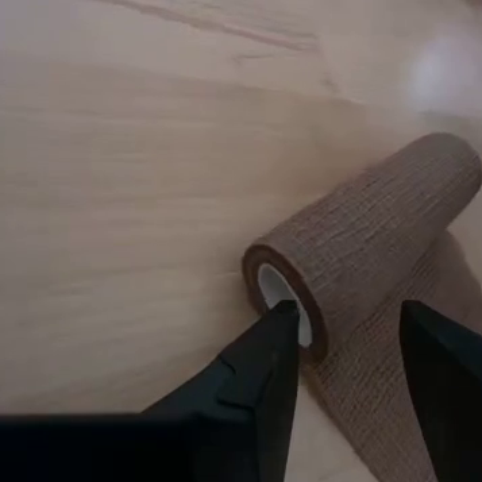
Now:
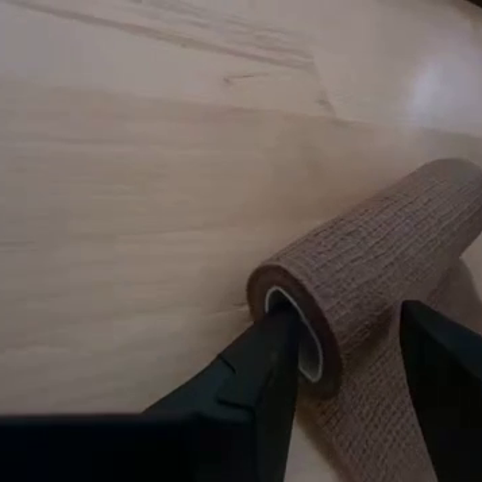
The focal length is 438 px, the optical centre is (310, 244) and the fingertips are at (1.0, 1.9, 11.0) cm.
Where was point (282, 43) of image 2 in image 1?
[291, 26]
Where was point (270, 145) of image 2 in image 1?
[275, 122]
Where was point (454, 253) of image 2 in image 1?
[439, 224]
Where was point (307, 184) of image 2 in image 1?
[308, 159]
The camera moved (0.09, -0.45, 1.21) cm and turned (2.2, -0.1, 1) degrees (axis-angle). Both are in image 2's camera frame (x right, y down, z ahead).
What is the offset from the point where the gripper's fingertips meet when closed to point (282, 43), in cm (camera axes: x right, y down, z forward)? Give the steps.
Match in image 1: (291, 26)
Lens distortion: small
Corrected for the turn = (291, 26) rotated by (-2.2, 0.1, -1) degrees = (289, 47)
Shift in x = 289 − 282 = 7 px, too small to triangulate
Estimated depth ≈ 17.7 cm
Right of the camera = (x − centre x) × depth ÷ focal length = (282 − 310) × 17.7 ÷ 438 = -1.1 cm
Down from the camera = (y − centre y) × depth ÷ focal length = (43 − 244) × 17.7 ÷ 438 = -8.1 cm
Offset = (right, down, depth) − fingertips = (-1.1, -8.1, 17.7) − (1.0, 1.9, 11.0) = (-2.1, -10.0, 6.7) cm
Would the fingertips close on that exact spot? no
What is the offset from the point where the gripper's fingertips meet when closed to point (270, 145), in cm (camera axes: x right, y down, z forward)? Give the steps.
Match in image 1: (275, 122)
Lens distortion: small
Corrected for the turn = (275, 122) rotated by (-2.2, 0.1, -1) degrees = (274, 141)
Shift in x = 274 − 270 = 4 px, too small to triangulate
Estimated depth ≈ 15.1 cm
Right of the camera = (x − centre x) × depth ÷ focal length = (270 − 310) × 15.1 ÷ 438 = -1.4 cm
Down from the camera = (y − centre y) × depth ÷ focal length = (145 − 244) × 15.1 ÷ 438 = -3.4 cm
Offset = (right, down, depth) − fingertips = (-1.4, -3.4, 15.1) − (1.0, 1.9, 11.0) = (-2.4, -5.3, 4.1) cm
Would the fingertips close on that exact spot? no
